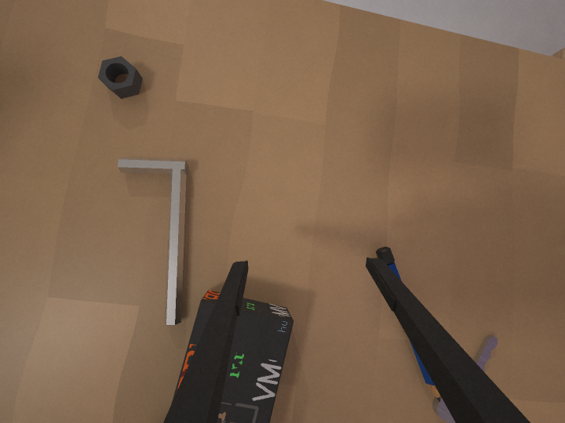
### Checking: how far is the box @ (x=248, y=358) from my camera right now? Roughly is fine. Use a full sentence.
From the viewpoint of this photo, the box @ (x=248, y=358) is 11 cm away.

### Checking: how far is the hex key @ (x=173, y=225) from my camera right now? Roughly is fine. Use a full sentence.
From the viewpoint of this photo, the hex key @ (x=173, y=225) is 12 cm away.

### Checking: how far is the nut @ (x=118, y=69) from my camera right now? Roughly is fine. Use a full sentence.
From the viewpoint of this photo, the nut @ (x=118, y=69) is 13 cm away.

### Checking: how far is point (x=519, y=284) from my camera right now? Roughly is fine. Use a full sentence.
From the viewpoint of this photo, point (x=519, y=284) is 15 cm away.

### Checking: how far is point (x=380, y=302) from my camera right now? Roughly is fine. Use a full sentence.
From the viewpoint of this photo, point (x=380, y=302) is 14 cm away.

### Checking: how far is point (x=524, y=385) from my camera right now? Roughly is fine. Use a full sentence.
From the viewpoint of this photo, point (x=524, y=385) is 15 cm away.

